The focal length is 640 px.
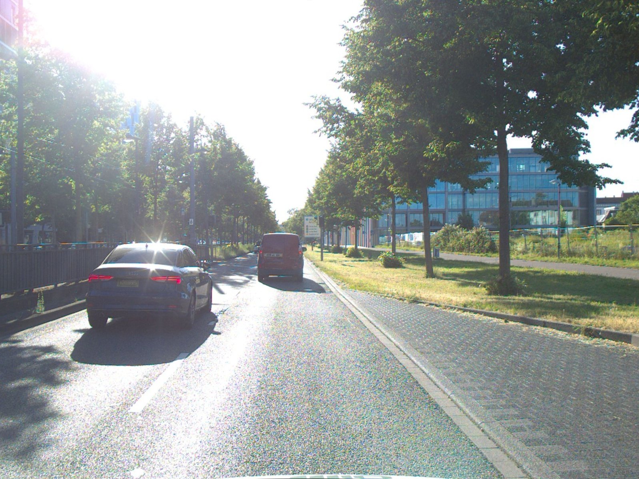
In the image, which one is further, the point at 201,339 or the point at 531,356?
the point at 201,339

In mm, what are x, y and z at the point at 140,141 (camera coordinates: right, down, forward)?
(-7481, -3884, 26798)

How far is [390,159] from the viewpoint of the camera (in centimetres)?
3041

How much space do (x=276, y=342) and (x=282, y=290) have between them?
37.0 feet

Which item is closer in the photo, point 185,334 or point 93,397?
point 93,397

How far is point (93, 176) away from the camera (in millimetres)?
54365

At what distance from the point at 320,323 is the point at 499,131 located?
8.77 m

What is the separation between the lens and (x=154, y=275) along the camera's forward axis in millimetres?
9757

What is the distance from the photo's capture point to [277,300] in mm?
17310

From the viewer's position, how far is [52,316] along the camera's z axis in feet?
39.2

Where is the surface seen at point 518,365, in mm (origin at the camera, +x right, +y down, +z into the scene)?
(2371, 1435, 7740)

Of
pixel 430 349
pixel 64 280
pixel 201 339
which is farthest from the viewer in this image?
pixel 64 280

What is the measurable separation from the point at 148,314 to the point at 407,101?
1049cm

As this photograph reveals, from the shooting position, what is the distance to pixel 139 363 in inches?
321

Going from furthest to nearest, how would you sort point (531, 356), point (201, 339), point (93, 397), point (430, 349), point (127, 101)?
1. point (127, 101)
2. point (201, 339)
3. point (430, 349)
4. point (531, 356)
5. point (93, 397)

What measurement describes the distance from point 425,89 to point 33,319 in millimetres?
11046

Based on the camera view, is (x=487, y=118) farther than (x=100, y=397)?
Yes

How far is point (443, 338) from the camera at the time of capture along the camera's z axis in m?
9.98

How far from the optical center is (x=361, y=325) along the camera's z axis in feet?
40.1

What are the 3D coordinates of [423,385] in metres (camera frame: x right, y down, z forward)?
(1.14, 1.54, 7.14)

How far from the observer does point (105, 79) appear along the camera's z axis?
1646 cm

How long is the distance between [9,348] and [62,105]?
364 inches

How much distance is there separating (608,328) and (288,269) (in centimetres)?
1524
